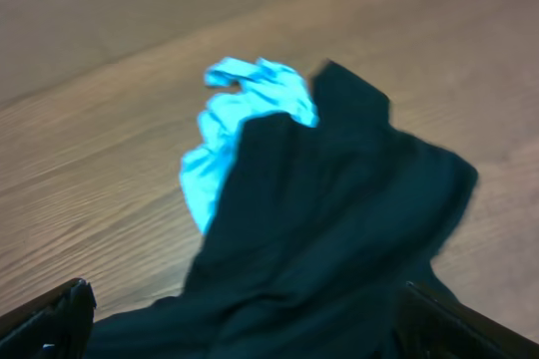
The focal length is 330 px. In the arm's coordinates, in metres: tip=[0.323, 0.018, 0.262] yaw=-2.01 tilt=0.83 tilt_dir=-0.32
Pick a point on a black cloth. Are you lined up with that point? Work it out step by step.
Black cloth: pixel (344, 197)
Spot straight below the gripper: (276, 307)
Offset right in the image ≈ 0.079 m
Offset up in the image ≈ 0.116 m
Image right, in the arm's axes = (cos(yaw), sin(yaw)) = (cos(-2.01), sin(-2.01)) = (-0.425, -0.905)
Image up, in the arm's axes = (-sin(yaw), cos(yaw)) = (0.905, -0.425)
Move = offset right * image right + offset up * image up = 0.079 * (-0.425, -0.905) + 0.116 * (0.905, -0.425) = (0.071, -0.121) m
Goal = tip + move = (0.323, 0.018) + (0.071, -0.121) = (0.394, -0.103) m
Length of the move = sqrt(0.071^2 + (-0.121)^2) = 0.140 m
Lined up (within 0.02 m)? 0.140 >= 0.02, so no
